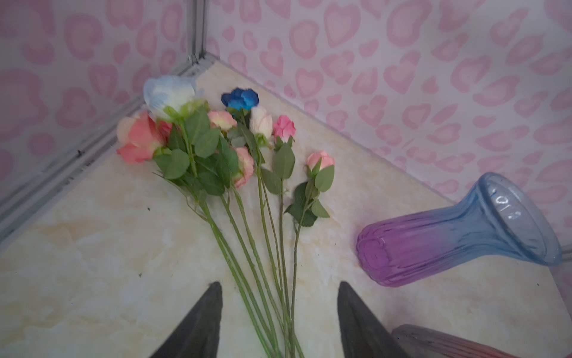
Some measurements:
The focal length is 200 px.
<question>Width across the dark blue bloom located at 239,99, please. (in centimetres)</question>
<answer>It measures about 4.2 centimetres.</answer>
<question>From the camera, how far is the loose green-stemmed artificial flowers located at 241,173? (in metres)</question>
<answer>The depth is 0.335 metres.</answer>
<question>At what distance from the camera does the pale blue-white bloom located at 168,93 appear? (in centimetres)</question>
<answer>The pale blue-white bloom located at 168,93 sits about 28.4 centimetres away.</answer>
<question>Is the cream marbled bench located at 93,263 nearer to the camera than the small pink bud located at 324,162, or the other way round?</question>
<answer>The cream marbled bench is in front.</answer>
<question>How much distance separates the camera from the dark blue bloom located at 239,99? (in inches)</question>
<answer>Close to 15.7 inches.</answer>
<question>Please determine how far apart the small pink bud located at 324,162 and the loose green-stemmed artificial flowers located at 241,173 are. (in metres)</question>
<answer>Best guess: 0.177 metres.</answer>
